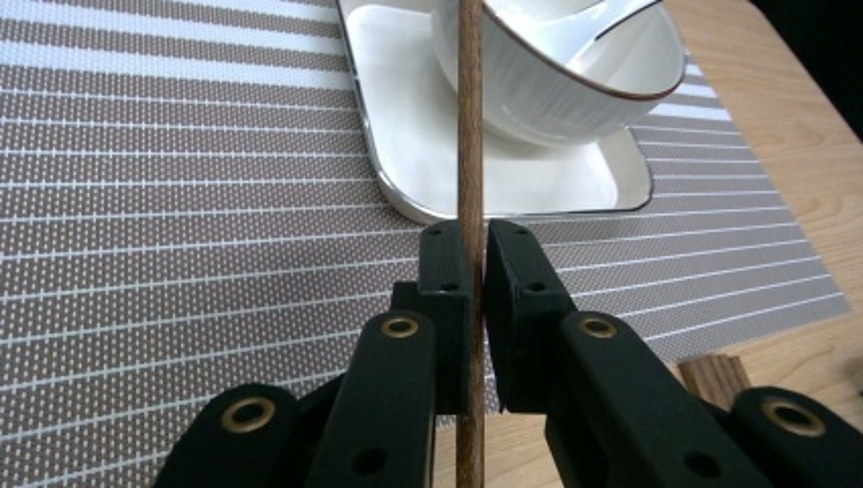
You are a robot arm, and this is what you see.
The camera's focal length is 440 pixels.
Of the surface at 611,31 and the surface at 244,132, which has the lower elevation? It's the surface at 244,132.
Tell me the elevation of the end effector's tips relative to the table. I'd estimate 5.8 cm.
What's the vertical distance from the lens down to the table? It's 15.2 cm up.
